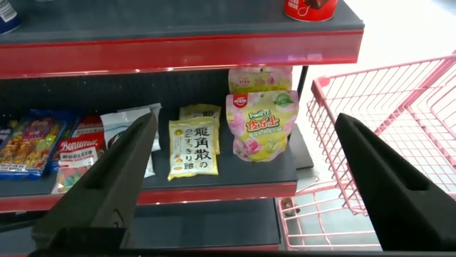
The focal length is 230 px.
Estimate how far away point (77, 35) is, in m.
0.28
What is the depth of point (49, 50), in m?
0.28
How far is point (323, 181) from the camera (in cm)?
112.0
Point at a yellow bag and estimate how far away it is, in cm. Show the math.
Pixel: (192, 150)
Edge pixels: (170, 149), (213, 146)
Size in the image = √((213 − 170)² + (149 − 146)²) = 43 px
True size ≈ 11.7 cm
Distance = focal length × true size / size in the image = 230 × 11.7 / 43 = 62.6 cm
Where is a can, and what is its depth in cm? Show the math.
Pixel: (303, 10)
Edge pixels: (284, 10), (335, 10)
Size in the image = 335 − 284 = 51 px
True size ≈ 6.0 cm
Distance = focal length × true size / size in the image = 230 × 6.0 / 51 = 27.1 cm
